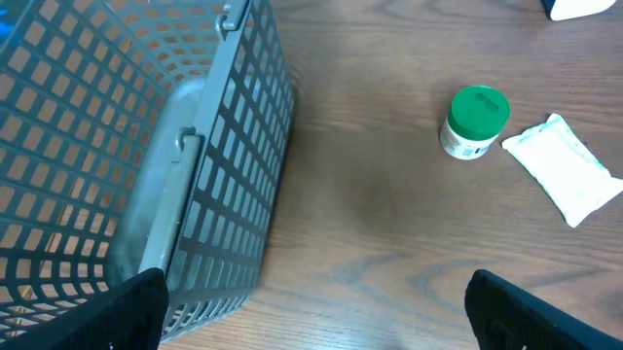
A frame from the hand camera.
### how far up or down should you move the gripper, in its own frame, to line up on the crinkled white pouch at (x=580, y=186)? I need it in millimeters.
down: 112 millimeters

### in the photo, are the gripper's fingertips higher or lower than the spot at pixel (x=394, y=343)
higher

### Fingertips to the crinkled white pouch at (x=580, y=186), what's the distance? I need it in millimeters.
approx 447 millimeters

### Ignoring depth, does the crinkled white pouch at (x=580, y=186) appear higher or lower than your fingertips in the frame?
higher

